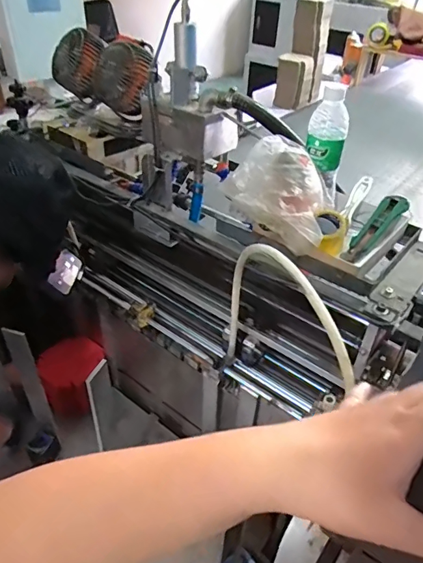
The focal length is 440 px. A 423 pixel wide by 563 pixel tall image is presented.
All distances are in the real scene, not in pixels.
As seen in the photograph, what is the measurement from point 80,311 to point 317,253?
2.641ft

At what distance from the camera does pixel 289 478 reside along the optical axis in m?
0.25

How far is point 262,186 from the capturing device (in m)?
0.63

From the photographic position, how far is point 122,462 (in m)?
0.28

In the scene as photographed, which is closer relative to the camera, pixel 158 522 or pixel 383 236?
pixel 158 522

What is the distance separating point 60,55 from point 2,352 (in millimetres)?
671

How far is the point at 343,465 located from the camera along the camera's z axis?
9.72 inches

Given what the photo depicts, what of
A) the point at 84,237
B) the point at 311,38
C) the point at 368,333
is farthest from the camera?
the point at 311,38

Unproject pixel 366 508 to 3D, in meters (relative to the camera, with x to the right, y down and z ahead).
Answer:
(0.084, 0.123, 0.241)

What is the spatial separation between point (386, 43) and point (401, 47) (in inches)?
2.40

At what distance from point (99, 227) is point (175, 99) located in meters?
0.40

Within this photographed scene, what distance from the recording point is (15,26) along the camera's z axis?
0.96 m

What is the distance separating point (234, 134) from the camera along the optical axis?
0.80 meters

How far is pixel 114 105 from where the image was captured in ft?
2.88

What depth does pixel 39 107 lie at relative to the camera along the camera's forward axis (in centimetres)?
108.9

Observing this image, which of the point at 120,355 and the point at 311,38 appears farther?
the point at 311,38

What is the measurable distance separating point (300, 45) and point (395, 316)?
1.43m

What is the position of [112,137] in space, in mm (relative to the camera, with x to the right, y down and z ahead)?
(-198, -289, 890)

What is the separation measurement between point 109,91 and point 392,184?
87.9 cm

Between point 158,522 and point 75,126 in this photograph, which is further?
point 75,126

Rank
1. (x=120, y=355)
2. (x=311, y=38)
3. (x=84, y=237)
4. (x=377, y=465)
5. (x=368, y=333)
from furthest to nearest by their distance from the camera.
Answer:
1. (x=311, y=38)
2. (x=120, y=355)
3. (x=84, y=237)
4. (x=368, y=333)
5. (x=377, y=465)

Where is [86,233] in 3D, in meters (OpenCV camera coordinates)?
(-0.284, -0.109, 1.011)

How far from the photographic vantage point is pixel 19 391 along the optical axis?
1.14 meters
